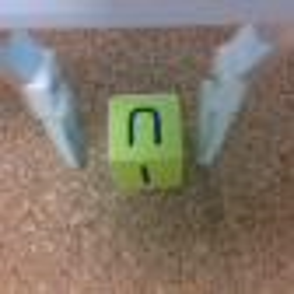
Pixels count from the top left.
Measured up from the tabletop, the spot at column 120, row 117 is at 33 millimeters.
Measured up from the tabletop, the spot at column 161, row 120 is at 33 millimeters.
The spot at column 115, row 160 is 32 millimeters above the tabletop.
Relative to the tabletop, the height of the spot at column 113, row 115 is 33 millimeters.
